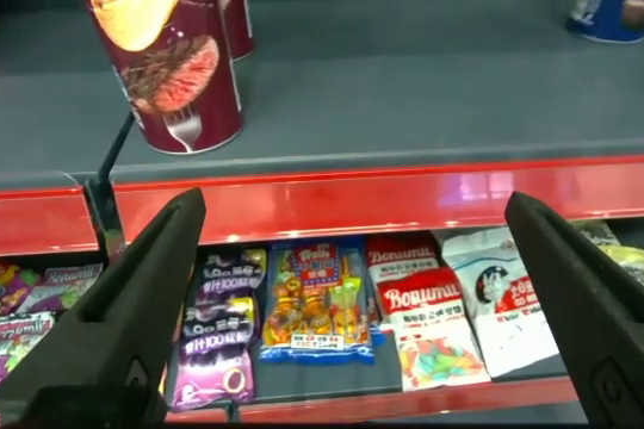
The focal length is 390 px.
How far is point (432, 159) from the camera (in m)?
0.24
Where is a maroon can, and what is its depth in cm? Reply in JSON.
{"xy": [163, 35], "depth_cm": 19.6}
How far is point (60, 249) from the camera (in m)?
0.25
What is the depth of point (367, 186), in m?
0.24
